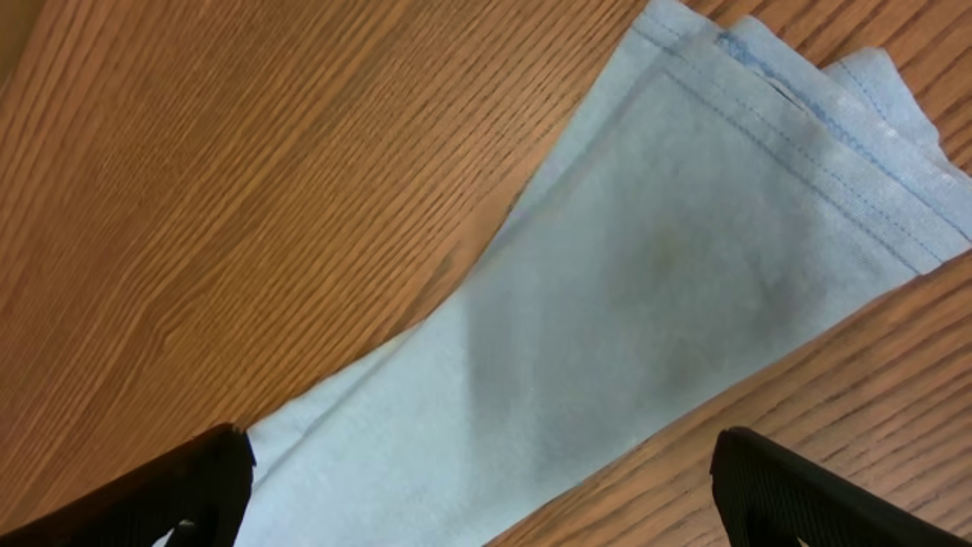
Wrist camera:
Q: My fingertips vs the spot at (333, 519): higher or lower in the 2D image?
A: higher
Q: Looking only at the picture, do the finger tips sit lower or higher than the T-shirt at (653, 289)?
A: lower
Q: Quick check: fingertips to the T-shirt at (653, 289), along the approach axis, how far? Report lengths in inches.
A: 4.2
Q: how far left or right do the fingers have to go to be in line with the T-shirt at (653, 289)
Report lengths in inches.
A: 2.7 to the right
